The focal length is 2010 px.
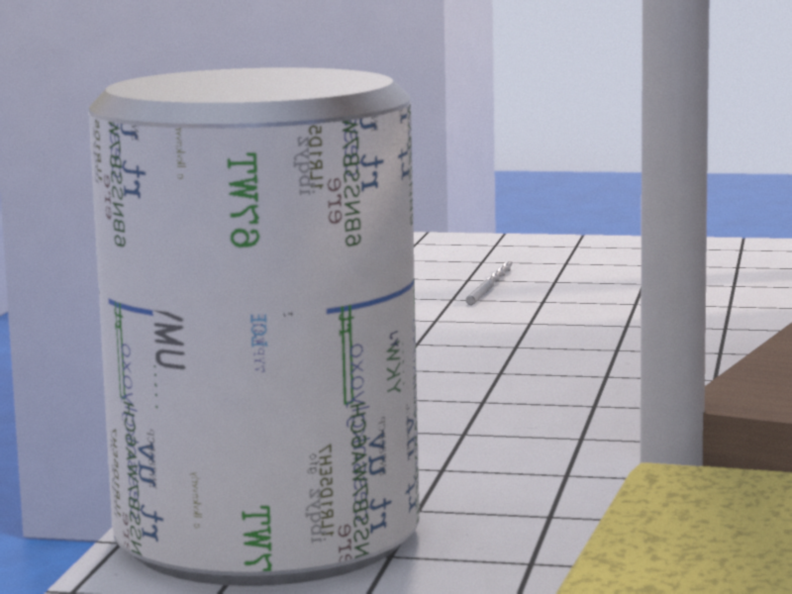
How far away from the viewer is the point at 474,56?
2410 mm

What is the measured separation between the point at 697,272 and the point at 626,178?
4.442 meters

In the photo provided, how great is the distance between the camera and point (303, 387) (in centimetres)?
44.3

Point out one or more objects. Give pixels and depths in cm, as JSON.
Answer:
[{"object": "can", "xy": [257, 321], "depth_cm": 43.8}]

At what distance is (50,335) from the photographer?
7.847 ft

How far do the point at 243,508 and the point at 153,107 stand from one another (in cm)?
9.1

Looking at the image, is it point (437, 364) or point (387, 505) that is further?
point (437, 364)

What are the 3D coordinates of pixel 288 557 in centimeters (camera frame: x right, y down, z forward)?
(-2.4, 5.8, 45.1)

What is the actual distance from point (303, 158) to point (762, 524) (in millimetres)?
126

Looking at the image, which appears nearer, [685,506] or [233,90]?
[685,506]

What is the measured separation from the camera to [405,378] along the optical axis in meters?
0.465

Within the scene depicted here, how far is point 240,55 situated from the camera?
2.268m

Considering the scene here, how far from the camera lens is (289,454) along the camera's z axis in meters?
0.446

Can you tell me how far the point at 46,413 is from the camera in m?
2.416

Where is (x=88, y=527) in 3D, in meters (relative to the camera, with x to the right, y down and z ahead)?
(-0.372, 0.279, 2.438)

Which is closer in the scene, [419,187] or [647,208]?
[647,208]

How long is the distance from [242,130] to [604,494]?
0.148m

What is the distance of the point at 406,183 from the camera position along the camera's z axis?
458 millimetres
